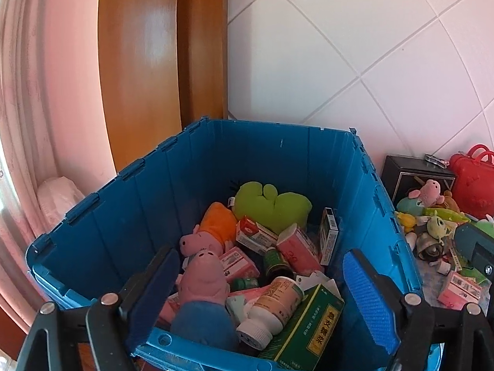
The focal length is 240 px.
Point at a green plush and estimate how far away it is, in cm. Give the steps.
Pixel: (271, 210)
Edge pixels: (235, 196), (306, 220)
Apparent size = √((306 − 235)² + (220 − 196)²) = 75 px
Real size ≈ 19.2 cm
Distance from the camera = focal length × real size / apparent size = 240 × 19.2 / 75 = 61.4 cm
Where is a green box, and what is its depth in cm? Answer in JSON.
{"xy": [297, 348], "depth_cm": 23.2}
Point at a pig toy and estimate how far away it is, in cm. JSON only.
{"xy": [429, 194], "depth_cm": 61.0}
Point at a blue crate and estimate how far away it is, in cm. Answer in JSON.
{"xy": [108, 238], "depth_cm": 29.1}
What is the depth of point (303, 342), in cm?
24.1
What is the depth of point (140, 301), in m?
0.07
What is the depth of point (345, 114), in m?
0.73
